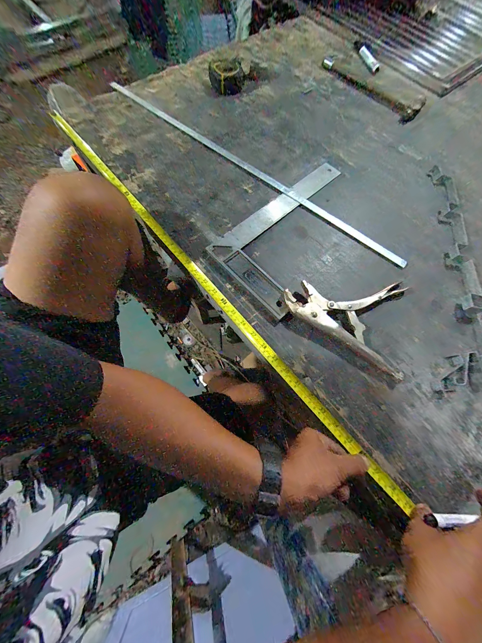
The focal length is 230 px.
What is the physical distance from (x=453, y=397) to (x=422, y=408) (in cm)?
5.4

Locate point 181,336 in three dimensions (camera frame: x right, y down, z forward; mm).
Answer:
(-297, 73, 1170)

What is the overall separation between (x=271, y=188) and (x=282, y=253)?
15.0 centimetres

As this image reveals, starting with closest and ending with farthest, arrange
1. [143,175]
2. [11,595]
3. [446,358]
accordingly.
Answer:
[11,595]
[446,358]
[143,175]

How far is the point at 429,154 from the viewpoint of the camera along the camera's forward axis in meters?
0.508

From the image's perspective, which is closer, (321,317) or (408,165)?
(321,317)

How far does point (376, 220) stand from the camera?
46.9cm

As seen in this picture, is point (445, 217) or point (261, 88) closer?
point (445, 217)

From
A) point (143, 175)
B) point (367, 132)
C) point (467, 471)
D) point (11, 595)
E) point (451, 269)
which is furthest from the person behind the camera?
point (367, 132)

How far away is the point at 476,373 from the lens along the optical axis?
0.358 m

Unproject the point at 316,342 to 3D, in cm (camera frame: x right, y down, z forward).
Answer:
(12.0, 3.2, 36.8)

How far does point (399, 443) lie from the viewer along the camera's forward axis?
0.331 metres

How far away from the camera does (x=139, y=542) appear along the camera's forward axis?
0.871 meters

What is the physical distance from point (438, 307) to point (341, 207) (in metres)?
0.258

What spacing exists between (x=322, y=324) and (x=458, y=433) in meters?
0.249

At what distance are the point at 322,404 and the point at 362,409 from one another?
59 millimetres

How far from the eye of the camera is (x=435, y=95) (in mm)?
567

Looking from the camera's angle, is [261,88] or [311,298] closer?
[311,298]

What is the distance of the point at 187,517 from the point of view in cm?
90.5

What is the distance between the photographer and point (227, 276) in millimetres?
405

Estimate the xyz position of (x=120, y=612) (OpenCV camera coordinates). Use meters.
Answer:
(-0.404, 0.975, 0.781)

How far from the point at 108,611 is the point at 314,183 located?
4.751 feet

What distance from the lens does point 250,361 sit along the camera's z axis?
1.036m
